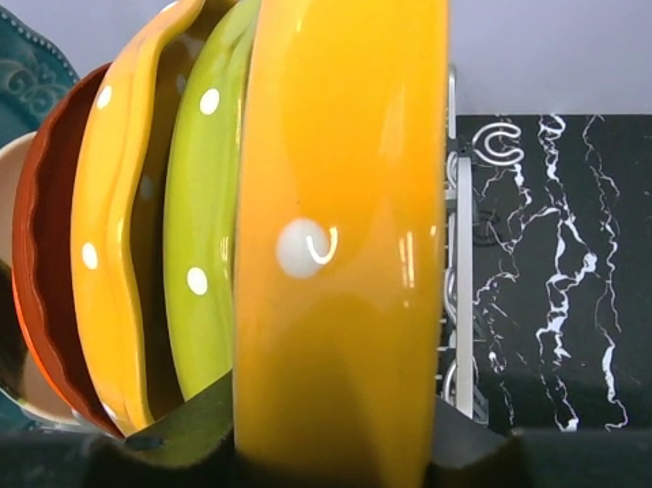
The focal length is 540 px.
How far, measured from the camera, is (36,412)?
0.751 ft

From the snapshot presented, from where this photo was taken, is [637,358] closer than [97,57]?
Yes

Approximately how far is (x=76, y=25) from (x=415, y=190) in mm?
607

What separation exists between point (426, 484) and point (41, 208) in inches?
5.83

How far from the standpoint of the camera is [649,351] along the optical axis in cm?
43.8

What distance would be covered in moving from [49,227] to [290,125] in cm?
12.7

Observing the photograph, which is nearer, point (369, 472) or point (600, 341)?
point (369, 472)

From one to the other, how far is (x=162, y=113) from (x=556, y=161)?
500mm

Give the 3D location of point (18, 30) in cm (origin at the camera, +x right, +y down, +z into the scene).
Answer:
(-14.4, -10.0, 25.3)

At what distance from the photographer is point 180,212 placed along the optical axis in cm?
13.3

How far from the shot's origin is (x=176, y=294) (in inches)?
5.35

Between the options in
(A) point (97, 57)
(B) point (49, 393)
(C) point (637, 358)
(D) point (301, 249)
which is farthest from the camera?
(A) point (97, 57)

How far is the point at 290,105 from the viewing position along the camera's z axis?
0.07m

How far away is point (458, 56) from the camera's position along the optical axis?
1.769 feet

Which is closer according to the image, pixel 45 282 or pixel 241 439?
pixel 241 439

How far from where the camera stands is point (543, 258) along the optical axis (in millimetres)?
497

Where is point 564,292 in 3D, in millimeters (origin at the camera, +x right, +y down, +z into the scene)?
(213, 44, 476)

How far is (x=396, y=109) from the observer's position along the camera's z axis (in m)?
0.07

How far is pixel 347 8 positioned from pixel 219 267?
2.80 inches

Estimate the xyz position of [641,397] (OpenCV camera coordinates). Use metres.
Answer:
(0.254, 0.123, 0.419)

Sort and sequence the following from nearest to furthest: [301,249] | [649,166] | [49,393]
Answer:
[301,249] < [49,393] < [649,166]

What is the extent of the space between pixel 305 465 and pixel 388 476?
12mm

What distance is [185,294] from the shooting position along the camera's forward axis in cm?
13.4
